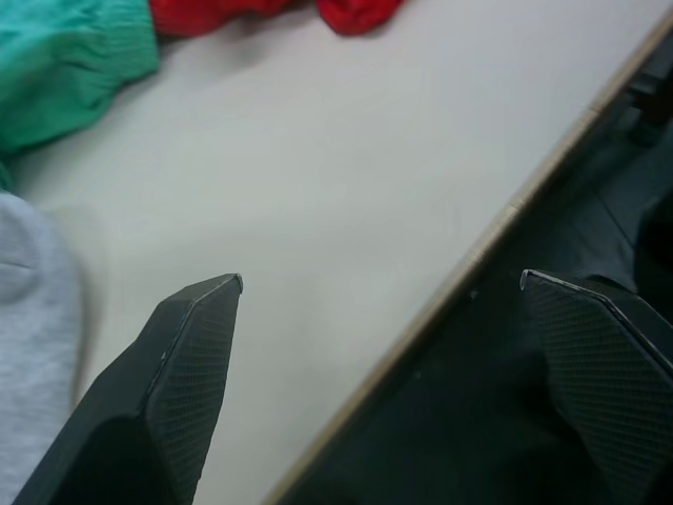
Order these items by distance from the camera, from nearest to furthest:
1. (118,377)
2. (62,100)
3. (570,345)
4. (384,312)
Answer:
(118,377), (570,345), (384,312), (62,100)

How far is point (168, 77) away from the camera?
0.883 ft

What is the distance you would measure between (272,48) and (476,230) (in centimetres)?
17.5

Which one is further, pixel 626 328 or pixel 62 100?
pixel 62 100

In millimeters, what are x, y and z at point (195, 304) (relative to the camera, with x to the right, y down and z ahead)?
(-25, 9, 74)

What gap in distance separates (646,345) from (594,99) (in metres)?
0.162

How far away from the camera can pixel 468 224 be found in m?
0.168

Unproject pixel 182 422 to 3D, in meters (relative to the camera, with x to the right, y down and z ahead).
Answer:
(-0.024, 0.027, 0.064)

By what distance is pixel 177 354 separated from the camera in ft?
0.210

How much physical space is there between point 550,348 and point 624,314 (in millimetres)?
23

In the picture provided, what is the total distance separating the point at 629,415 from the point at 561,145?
0.463 feet

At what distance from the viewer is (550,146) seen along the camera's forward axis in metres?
0.178

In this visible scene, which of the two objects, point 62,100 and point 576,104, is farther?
point 62,100

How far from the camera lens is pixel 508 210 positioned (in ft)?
0.549

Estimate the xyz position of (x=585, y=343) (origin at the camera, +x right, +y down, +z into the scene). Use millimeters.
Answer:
(47, 17, 77)

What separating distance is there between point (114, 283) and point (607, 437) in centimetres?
18.8

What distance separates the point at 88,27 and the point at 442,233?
0.227 metres

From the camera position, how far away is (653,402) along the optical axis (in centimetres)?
6.1

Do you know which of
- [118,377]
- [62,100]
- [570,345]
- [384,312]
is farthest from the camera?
[62,100]

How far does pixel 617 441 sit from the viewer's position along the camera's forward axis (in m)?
0.069

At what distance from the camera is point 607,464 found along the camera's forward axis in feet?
0.231

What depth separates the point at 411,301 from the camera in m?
0.159
